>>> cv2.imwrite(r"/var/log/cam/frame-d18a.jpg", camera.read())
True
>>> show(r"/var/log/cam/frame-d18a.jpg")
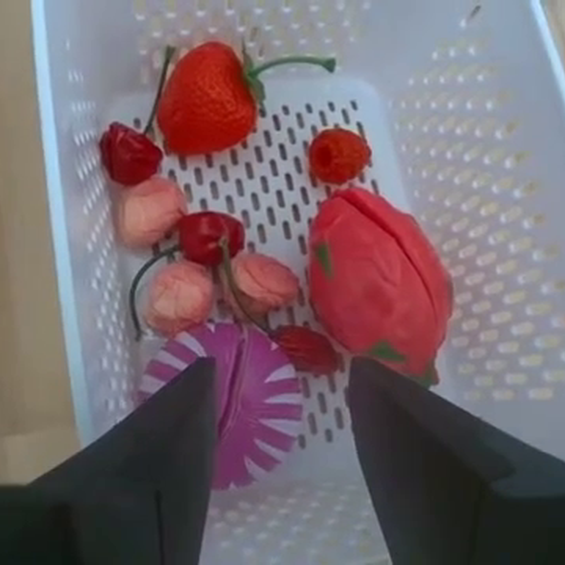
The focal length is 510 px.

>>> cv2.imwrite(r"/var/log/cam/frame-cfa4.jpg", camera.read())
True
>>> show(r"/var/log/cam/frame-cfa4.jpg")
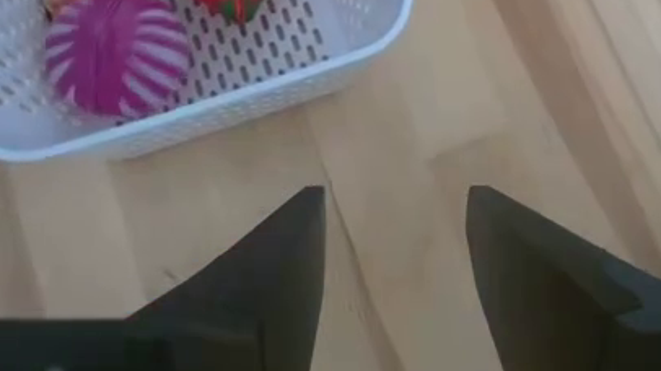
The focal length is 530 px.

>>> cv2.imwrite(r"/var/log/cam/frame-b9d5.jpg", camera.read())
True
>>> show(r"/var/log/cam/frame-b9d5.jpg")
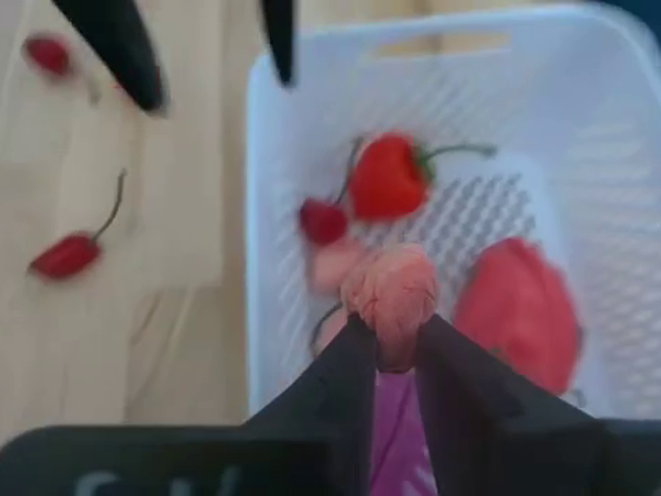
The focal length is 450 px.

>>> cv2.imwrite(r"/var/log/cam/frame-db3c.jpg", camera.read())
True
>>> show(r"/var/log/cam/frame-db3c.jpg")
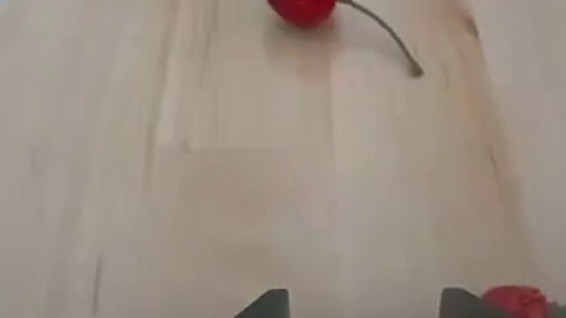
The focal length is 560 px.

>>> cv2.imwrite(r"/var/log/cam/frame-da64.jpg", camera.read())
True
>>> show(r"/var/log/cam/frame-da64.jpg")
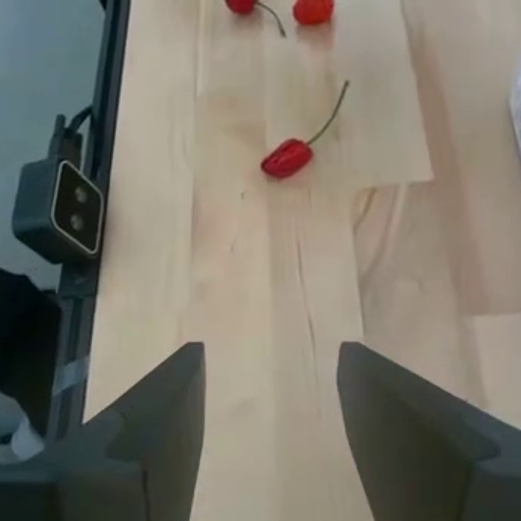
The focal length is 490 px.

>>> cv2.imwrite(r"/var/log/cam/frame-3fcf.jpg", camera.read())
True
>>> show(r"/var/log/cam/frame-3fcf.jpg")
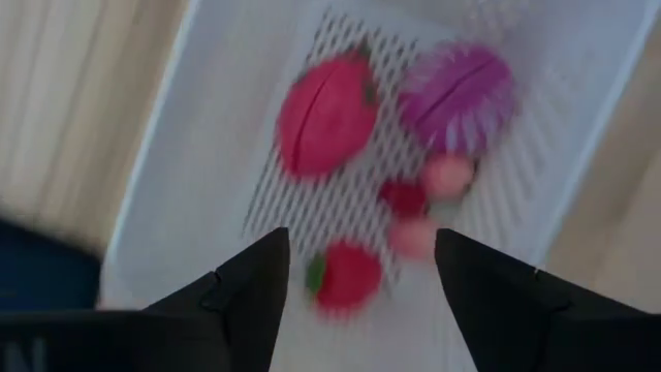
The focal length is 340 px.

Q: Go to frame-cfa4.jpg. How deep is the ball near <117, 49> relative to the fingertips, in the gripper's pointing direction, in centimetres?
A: 9.9
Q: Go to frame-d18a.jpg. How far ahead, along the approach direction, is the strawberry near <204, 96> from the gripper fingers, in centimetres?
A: 10.6
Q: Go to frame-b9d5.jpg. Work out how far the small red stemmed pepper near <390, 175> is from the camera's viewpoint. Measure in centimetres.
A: 20.4
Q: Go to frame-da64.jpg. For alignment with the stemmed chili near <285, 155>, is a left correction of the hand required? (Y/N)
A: N.
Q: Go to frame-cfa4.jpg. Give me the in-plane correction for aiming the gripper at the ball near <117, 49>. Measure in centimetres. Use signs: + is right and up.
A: (-10.0, +0.8)
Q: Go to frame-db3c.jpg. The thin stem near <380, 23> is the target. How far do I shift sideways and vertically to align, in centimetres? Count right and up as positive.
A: (+0.7, +5.0)
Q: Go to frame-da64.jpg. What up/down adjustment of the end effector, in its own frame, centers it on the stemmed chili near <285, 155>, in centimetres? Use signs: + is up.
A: +2.1
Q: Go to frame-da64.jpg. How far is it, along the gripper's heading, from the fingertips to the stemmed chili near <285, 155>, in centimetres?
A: 19.2
